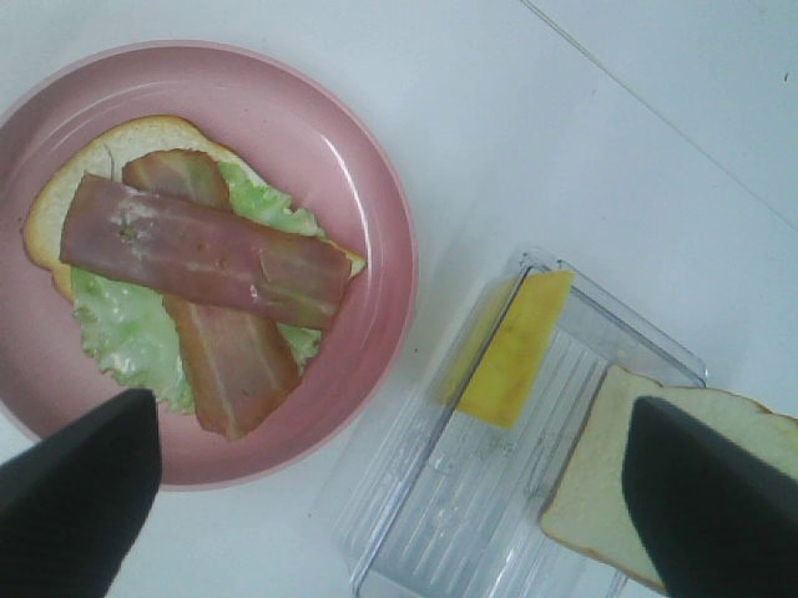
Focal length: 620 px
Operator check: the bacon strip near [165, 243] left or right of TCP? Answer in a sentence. To reach the bacon strip near [165, 243], the hand has to go left.
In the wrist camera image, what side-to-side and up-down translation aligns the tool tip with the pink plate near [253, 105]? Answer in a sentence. Aiming the tool tip at the pink plate near [253, 105] without moving forward requires 0.069 meters left and 0.040 meters up.
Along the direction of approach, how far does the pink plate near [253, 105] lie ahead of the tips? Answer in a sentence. Along where the gripper points, the separation between its tips and the pink plate near [253, 105] is 0.228 meters.
